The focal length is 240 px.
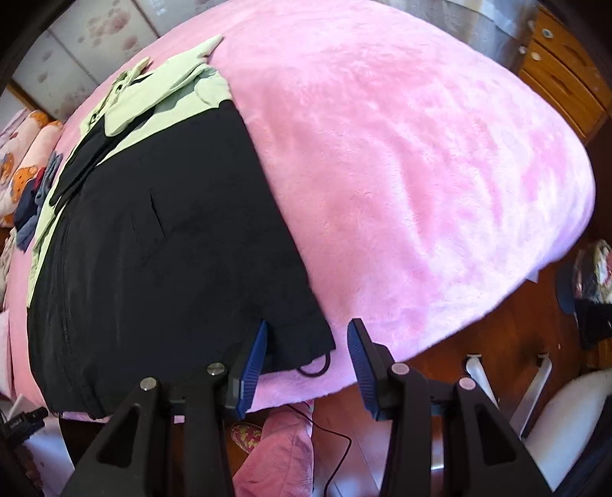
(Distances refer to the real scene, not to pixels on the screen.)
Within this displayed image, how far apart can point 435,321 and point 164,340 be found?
0.177 meters

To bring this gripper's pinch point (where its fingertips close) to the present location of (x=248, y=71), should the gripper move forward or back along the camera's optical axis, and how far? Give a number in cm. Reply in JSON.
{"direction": "forward", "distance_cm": 5.9}

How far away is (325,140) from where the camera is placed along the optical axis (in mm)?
145

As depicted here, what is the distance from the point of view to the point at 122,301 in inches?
5.41

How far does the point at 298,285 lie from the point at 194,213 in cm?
8.5

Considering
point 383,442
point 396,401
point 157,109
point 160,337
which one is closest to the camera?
point 396,401

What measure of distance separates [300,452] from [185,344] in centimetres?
43.4

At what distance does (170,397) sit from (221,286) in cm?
7.4

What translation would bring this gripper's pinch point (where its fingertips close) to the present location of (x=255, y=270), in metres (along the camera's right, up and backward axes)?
(-0.031, 0.032, -0.001)

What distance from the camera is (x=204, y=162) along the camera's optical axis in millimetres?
154

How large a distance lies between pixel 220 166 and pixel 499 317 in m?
0.787

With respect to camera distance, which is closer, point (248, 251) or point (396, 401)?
point (396, 401)

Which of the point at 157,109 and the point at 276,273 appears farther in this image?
the point at 157,109

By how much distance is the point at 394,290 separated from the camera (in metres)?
0.129

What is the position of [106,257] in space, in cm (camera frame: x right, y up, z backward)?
(-18.2, 0.4, -15.3)

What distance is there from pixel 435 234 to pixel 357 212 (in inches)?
1.95

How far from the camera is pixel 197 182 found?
5.87 inches

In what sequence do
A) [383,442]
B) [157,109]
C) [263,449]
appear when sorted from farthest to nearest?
[383,442] → [263,449] → [157,109]

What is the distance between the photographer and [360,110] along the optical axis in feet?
0.484

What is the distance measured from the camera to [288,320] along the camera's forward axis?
0.407 feet

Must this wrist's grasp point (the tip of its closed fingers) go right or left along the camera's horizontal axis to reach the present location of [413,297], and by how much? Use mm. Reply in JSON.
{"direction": "right", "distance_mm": 61}

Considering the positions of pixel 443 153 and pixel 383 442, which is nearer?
pixel 443 153

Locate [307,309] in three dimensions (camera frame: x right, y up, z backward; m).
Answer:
(-0.001, -0.026, -0.125)

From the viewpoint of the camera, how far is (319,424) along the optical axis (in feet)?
1.813

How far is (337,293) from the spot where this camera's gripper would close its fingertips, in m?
0.024

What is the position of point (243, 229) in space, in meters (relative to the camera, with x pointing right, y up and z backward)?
(-0.038, 0.019, -0.134)

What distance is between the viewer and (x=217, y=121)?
6.55 inches
